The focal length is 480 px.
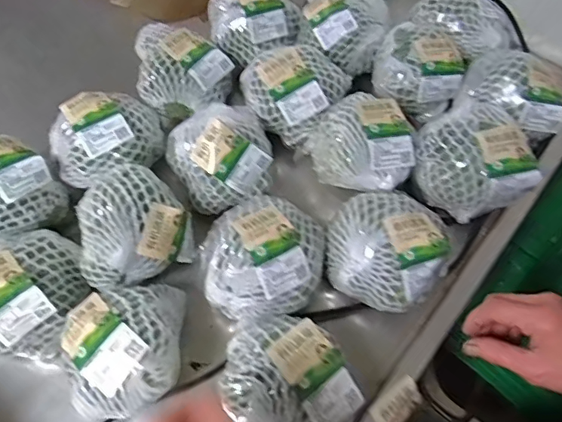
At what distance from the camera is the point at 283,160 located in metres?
0.655

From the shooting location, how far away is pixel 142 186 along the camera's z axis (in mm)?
493

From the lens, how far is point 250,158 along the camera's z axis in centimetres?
55.1

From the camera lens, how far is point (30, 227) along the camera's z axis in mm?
537

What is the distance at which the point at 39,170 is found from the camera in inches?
20.45

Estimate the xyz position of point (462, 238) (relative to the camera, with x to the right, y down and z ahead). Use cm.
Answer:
(21.8, 3.2, 60.1)

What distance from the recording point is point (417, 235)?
50.0 centimetres

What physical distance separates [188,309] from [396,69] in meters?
0.382

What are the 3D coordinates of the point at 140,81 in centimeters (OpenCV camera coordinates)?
(-17.6, -16.1, 58.5)

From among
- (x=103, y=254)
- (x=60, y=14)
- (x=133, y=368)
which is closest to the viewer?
(x=133, y=368)

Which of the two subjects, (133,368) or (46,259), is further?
(46,259)

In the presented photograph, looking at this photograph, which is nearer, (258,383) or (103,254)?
(258,383)

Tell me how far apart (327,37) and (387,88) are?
107mm

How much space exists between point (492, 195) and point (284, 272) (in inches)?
9.64

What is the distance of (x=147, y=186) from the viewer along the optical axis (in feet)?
1.627

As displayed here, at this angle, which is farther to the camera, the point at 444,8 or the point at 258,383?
the point at 444,8

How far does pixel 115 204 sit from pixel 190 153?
114mm

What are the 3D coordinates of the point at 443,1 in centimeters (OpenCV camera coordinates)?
(21.7, -28.2, 63.8)

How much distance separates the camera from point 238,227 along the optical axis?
47.9 cm

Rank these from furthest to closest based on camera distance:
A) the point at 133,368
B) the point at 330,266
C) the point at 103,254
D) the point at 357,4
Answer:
1. the point at 357,4
2. the point at 330,266
3. the point at 103,254
4. the point at 133,368

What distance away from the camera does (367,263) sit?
502mm

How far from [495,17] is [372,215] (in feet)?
1.151

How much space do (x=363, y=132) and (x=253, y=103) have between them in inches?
5.89
